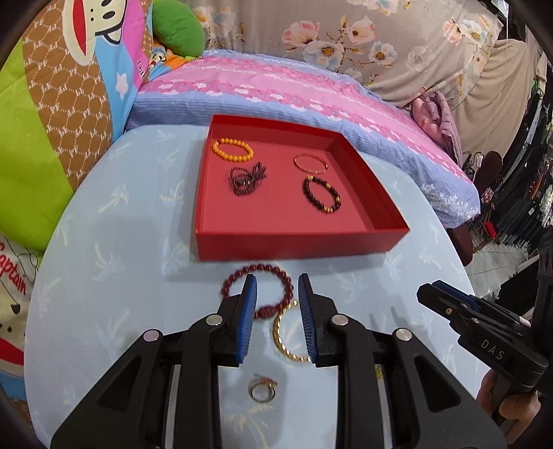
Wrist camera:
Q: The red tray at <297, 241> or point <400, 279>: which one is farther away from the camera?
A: point <400, 279>
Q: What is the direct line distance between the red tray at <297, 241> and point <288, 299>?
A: 55 millimetres
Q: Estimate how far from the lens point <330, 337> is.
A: 71 millimetres
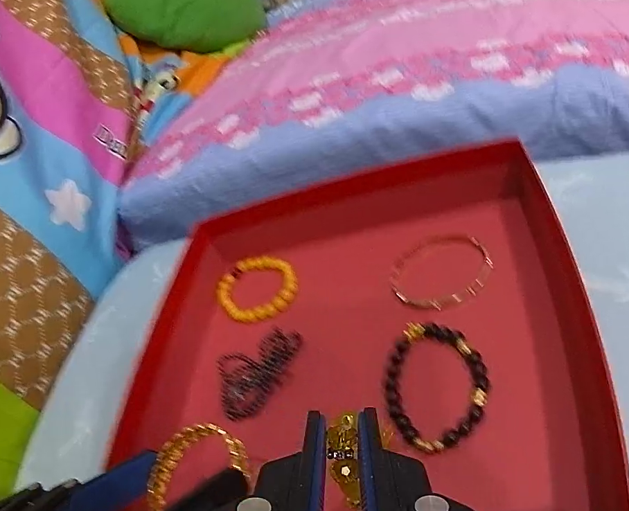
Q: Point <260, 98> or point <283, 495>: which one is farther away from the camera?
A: point <260, 98>
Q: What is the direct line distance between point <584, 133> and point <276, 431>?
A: 311 millimetres
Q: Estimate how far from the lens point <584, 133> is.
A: 282 millimetres
